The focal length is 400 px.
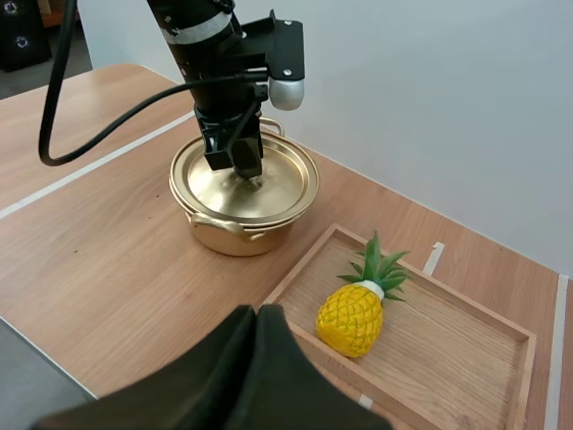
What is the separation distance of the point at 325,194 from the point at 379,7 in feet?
0.816

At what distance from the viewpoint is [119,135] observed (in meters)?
0.603

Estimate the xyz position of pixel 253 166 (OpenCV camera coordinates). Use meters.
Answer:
(-0.035, -0.052, 0.428)

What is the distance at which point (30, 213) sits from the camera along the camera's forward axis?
472 millimetres

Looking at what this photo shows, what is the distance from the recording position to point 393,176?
0.587m

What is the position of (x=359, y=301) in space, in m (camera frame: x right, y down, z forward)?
(0.068, 0.080, 0.364)

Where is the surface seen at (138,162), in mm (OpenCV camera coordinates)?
(-207, -74, 562)

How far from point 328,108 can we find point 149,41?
36.9 centimetres

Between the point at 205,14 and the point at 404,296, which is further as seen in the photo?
the point at 404,296

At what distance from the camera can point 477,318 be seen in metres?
0.436

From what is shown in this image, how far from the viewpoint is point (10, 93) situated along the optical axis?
1.807 metres

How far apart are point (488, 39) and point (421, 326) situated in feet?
1.058

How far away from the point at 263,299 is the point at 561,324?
0.359 metres

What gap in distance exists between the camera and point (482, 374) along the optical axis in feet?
1.275

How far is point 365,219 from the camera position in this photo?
1.782 feet

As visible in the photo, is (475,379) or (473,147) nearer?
(475,379)

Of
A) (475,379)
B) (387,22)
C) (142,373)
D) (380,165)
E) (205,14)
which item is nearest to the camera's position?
(205,14)

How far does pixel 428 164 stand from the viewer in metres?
0.542

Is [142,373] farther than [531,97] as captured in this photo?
No

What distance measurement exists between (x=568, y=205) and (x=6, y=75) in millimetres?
2277

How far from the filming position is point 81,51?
2.183 meters

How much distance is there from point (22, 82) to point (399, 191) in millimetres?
1986

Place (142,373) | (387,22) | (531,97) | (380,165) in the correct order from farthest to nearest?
(380,165) > (387,22) > (531,97) > (142,373)
